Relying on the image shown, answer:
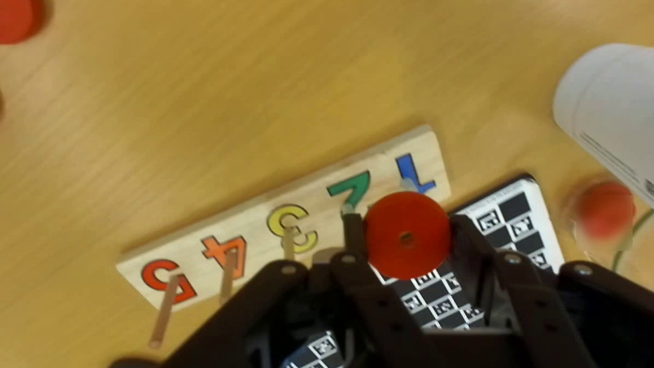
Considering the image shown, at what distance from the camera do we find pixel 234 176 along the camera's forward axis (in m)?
0.247

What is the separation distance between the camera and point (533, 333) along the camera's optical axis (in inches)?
3.37

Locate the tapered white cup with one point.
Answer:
(630,117)

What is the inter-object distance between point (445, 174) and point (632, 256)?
0.711 feet

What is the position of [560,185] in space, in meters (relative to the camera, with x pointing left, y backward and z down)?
(-0.169, -0.288, 0.001)

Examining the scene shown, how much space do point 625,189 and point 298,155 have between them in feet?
0.780

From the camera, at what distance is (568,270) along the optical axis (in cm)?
11.8

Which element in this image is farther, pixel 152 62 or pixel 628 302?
pixel 152 62

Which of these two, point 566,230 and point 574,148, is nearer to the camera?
point 574,148

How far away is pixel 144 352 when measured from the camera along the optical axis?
0.315 meters

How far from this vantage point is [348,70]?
0.732ft

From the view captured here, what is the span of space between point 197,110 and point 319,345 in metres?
0.210

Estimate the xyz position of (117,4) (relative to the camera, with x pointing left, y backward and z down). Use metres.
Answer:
(0.099, -0.192, -0.085)

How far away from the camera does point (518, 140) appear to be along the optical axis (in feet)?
0.863

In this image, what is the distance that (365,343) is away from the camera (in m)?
0.089

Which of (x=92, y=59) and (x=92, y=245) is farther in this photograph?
(x=92, y=245)

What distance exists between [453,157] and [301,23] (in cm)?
12.9

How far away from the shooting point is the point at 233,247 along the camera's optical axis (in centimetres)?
26.1

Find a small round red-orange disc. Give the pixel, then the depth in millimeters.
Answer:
(407, 235), 161 millimeters
